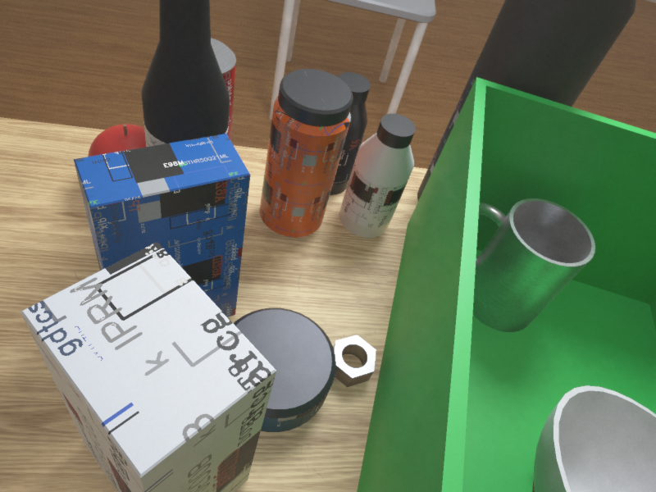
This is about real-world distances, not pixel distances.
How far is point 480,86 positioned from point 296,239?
0.205 metres

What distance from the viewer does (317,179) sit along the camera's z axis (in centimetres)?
42.1

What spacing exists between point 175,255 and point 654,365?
1.401 feet

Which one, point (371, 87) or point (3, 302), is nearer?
point (3, 302)

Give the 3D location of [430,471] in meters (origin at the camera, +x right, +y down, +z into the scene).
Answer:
(0.042, 0.093, 0.210)

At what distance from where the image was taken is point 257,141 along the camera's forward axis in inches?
64.86

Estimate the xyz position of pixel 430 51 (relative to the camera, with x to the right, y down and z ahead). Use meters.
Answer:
(0.447, -0.853, 2.252)

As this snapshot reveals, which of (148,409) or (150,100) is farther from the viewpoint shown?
(150,100)

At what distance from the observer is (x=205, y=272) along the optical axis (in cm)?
35.1

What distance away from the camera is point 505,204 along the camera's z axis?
463mm

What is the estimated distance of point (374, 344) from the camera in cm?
42.3

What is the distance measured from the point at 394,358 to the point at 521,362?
0.140m

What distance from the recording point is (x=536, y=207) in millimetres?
428

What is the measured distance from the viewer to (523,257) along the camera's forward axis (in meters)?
0.391

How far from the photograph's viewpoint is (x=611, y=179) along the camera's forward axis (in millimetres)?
419

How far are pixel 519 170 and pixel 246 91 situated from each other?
1520mm

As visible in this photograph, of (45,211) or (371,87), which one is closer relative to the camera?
(45,211)
